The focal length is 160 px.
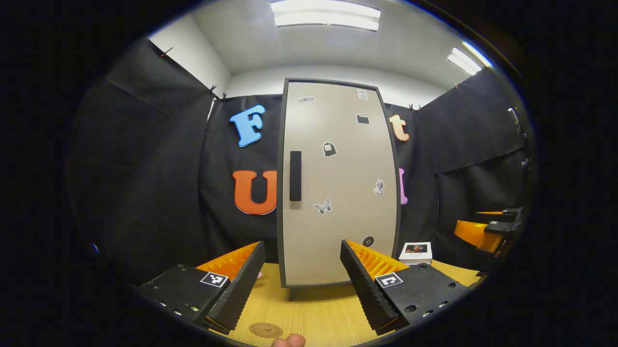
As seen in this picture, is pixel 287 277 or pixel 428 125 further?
pixel 428 125

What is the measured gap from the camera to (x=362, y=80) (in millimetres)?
1471

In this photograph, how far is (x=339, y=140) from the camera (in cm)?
45.4

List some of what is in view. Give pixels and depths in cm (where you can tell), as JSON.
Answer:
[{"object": "round brown coaster", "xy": [266, 329]}, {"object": "tall beige cabinet", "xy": [338, 183], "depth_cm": 43.3}, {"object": "black handle", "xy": [296, 175], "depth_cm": 41.6}, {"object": "small white box", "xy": [416, 253], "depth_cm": 51.3}]

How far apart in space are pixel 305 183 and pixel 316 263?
27.8 centimetres

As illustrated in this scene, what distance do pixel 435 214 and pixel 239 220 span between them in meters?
1.343

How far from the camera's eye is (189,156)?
2.338 ft

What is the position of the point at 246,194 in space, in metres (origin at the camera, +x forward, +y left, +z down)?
(0.828, 0.345, 0.131)

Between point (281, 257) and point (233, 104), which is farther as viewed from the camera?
point (233, 104)

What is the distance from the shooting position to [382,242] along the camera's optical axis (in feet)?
1.349

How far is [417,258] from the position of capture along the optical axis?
46.7cm

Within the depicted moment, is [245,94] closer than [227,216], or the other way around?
[227,216]

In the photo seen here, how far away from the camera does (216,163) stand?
33.15 inches

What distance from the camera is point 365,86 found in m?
0.497

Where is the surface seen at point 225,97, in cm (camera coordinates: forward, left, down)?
(99.4, 68.0, -73.0)

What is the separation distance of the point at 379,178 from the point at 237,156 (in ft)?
2.654

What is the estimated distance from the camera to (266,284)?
0.529m

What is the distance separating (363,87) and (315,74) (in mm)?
1442
